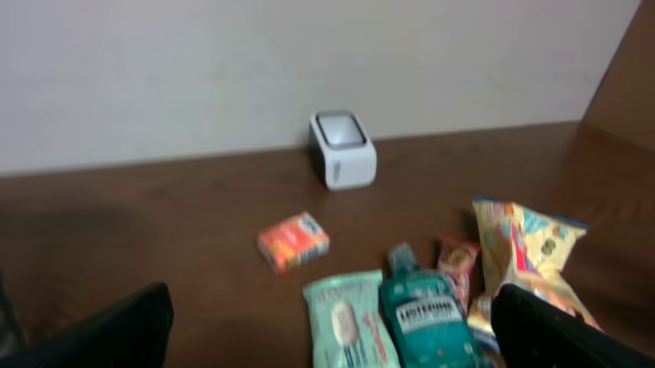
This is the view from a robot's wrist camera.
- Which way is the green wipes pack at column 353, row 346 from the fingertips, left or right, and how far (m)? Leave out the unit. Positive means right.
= 0.021
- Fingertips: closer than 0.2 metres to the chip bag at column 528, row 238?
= No.
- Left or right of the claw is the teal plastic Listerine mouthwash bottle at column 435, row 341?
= right
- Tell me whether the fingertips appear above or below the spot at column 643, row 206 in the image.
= Below.
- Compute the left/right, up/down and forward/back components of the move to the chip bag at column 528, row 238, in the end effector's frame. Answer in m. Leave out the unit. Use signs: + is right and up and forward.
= 0.246, -0.167, 0.266
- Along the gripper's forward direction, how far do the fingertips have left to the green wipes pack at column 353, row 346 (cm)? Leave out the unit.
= 12.3
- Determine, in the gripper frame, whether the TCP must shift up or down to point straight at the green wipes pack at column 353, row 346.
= down
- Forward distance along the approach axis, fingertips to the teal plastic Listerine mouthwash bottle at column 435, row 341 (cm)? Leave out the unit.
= 12.9
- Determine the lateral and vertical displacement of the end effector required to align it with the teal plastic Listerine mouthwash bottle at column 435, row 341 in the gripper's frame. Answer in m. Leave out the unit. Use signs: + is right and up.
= 0.094, -0.180
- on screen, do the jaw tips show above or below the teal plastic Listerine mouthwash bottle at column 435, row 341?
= Above.
